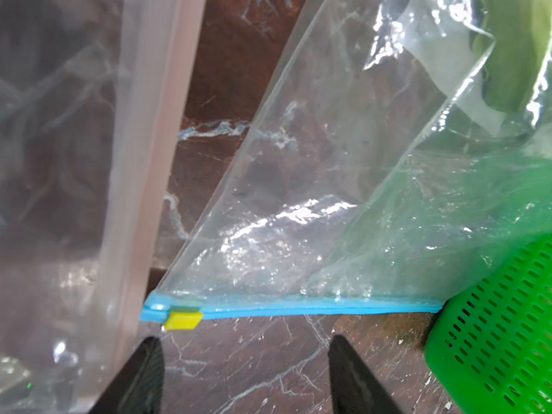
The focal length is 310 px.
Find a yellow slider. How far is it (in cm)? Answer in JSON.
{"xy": [182, 320], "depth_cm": 12.7}
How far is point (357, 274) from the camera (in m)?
0.190
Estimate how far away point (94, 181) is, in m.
0.099
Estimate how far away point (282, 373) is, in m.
0.191
